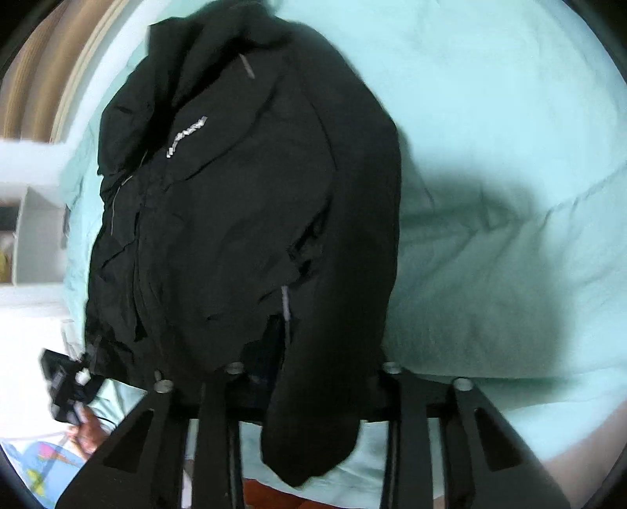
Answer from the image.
I need the actual distance from the surface at (x=225, y=84) to the surface at (x=221, y=274), not the on-screen one.
0.206 m.
i need the depth for the surface at (x=221, y=274)
0.169 m.
How far back is the surface at (x=246, y=309) relative to the surface at (x=494, y=352), as seen by the camera?
0.056 m.
Which is the more distant of the surface at (x=225, y=84) and the surface at (x=350, y=279)?
The surface at (x=225, y=84).
Range to the surface at (x=423, y=78)?
0.117 m.
i need the depth for the surface at (x=120, y=324)
0.262 m.
